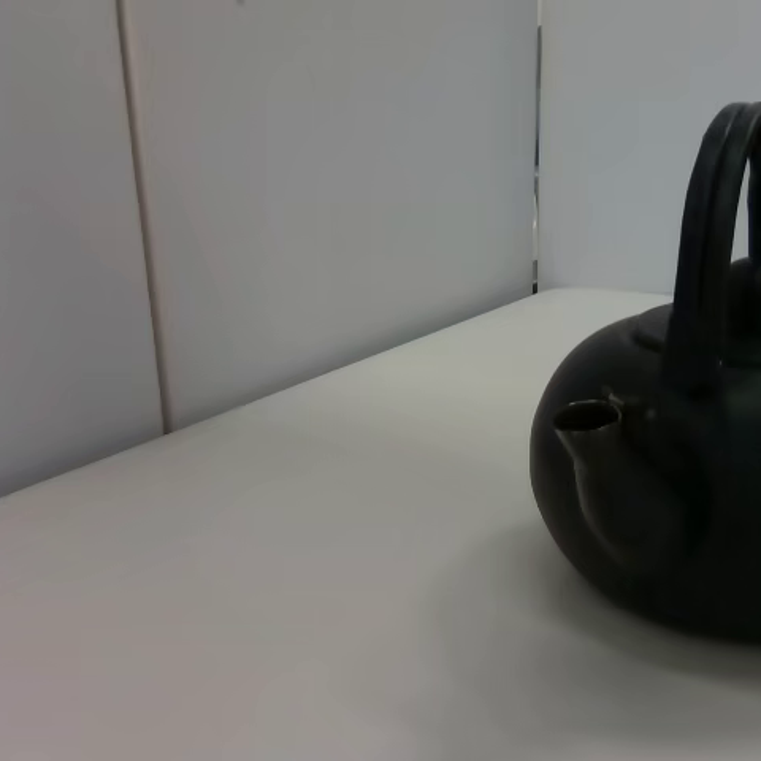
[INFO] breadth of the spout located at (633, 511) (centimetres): 2
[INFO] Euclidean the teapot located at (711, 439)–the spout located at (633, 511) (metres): 0.03
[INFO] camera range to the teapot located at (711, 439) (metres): 0.26
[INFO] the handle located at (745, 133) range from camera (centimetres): 27
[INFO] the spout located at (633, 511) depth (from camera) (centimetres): 26
